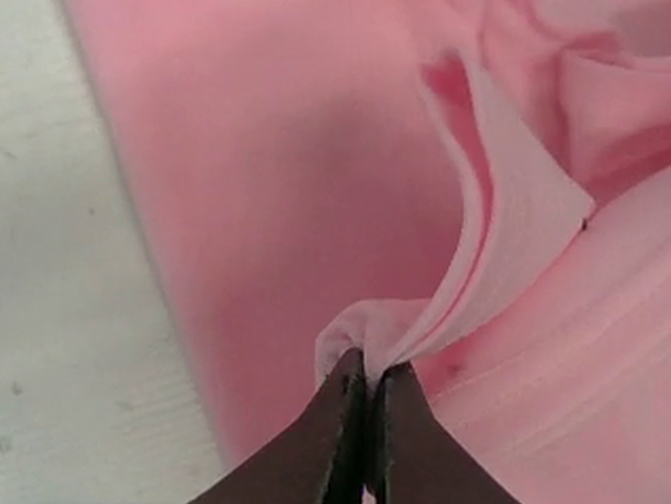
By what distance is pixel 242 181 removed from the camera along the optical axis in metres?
0.25

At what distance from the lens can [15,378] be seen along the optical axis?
0.780 ft

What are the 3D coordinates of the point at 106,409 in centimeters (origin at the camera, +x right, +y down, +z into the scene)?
(-6.6, 4.6, 24.5)

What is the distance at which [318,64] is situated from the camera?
249 millimetres

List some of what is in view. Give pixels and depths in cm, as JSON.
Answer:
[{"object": "cloth", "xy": [360, 155], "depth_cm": 25.3}]

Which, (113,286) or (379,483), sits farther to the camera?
(113,286)

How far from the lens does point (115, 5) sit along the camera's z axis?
0.770 feet

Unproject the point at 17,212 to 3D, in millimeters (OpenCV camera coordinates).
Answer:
(-86, -11, 234)

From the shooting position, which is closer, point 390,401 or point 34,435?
point 390,401

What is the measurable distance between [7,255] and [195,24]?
8.3cm

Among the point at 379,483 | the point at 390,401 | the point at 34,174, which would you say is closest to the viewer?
the point at 379,483

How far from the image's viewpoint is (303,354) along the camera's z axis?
25.5cm

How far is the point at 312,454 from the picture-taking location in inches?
3.88

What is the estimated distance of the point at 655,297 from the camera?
0.24 meters

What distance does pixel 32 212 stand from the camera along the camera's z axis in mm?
235

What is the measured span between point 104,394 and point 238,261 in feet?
0.18

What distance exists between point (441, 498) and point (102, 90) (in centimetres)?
18.3

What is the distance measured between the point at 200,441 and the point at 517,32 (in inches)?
6.31
